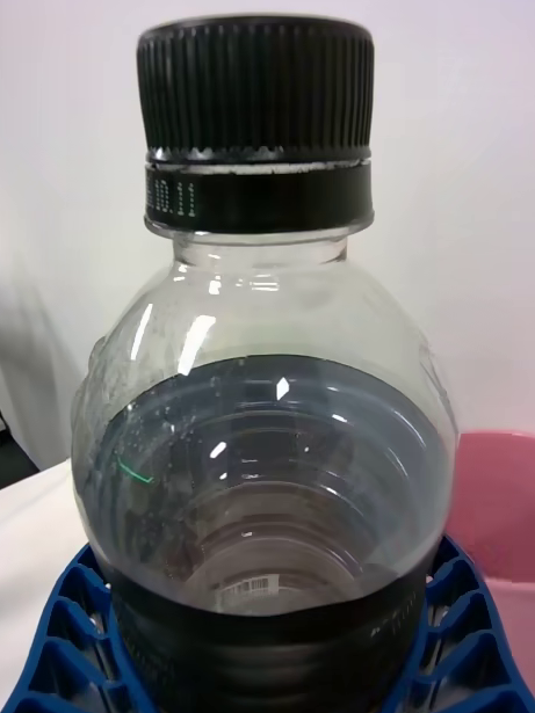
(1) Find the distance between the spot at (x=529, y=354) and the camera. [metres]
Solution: ~0.330 metres.
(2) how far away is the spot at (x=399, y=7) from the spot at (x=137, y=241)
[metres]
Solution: ~0.504 metres.
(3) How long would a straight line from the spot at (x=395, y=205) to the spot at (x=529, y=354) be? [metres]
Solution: ~0.157 metres.
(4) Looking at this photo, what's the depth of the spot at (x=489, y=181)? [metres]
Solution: ~0.318 metres.
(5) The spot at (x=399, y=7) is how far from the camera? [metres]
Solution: ~0.330 metres.
